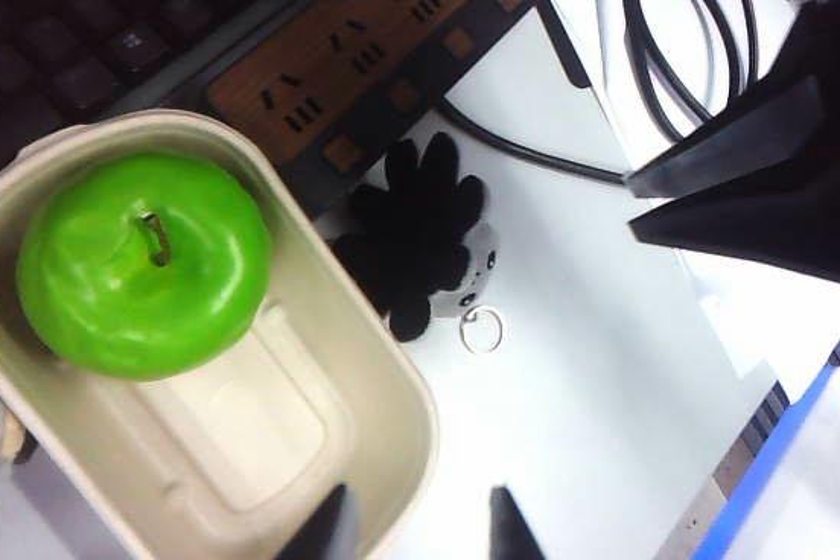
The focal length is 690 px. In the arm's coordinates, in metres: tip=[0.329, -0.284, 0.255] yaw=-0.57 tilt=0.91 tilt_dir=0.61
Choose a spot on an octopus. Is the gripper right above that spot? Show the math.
Octopus: pixel (475, 257)
Spot straight below the gripper: (219, 458)
Offset right in the picture ≈ 0.087 m
Offset up in the picture ≈ 0.084 m
Picture right, in the arm's axes = (cos(yaw), sin(yaw)) = (cos(-0.57), sin(-0.57)) = (0.842, -0.540)
Picture up, in the arm's axes = (-sin(yaw), cos(yaw)) = (0.540, 0.842)
Move = offset right × picture right + offset up × picture up = 0.087 × (0.842, -0.540) + 0.084 × (0.540, 0.842) = (0.119, 0.024) m
Goal = tip + move = (0.329, -0.284) + (0.119, 0.024) = (0.448, -0.260) m
Distance to move = √(0.119² + 0.024²) = 0.121 m
Lined up (within 0.02 m)? 0.121 ≥ 0.02, so no
